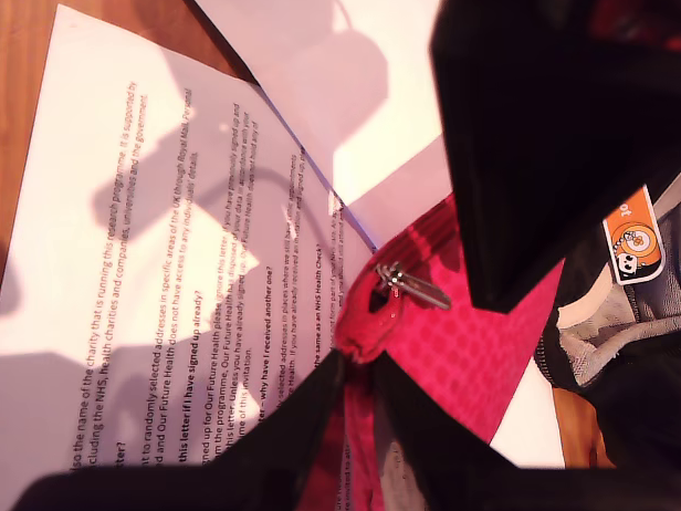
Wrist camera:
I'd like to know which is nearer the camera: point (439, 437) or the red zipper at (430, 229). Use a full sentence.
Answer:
Of point (439, 437) and the red zipper at (430, 229), the camera is closer to point (439, 437).
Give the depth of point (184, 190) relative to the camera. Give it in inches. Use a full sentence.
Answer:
Point (184, 190) appears at a camera distance of 7.6 in.
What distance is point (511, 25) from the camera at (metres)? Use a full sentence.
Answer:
Point (511, 25) lies at roughly 0.071 m from the camera.
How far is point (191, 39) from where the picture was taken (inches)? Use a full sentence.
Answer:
In this image, the depth of point (191, 39) is roughly 8.3 in.
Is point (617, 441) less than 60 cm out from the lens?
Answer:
Yes.
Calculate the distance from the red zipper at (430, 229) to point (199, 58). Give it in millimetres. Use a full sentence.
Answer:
As the crow flies, the red zipper at (430, 229) to point (199, 58) is 124 mm.
